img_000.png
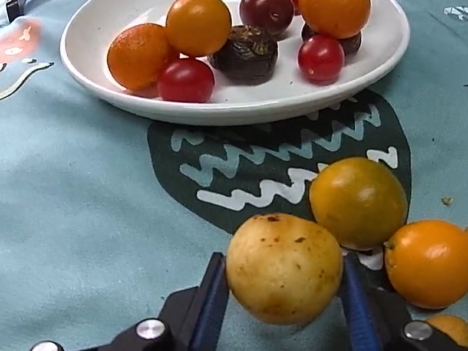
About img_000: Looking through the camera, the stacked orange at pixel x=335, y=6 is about 0.20 m away.
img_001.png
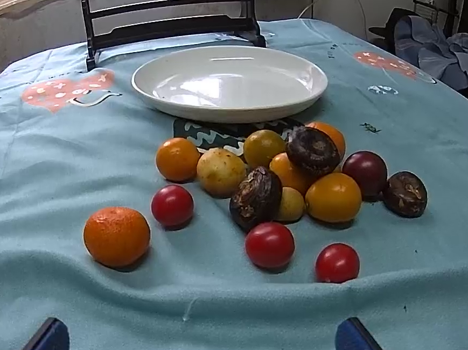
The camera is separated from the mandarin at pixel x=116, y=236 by 0.20 m.
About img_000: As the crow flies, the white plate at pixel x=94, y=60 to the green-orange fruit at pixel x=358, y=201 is 0.21 m.
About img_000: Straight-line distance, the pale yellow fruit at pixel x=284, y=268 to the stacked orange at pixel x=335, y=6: 0.16 m.
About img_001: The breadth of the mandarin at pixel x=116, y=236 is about 0.04 m.
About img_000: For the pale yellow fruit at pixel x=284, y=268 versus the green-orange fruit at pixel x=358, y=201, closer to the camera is the pale yellow fruit.
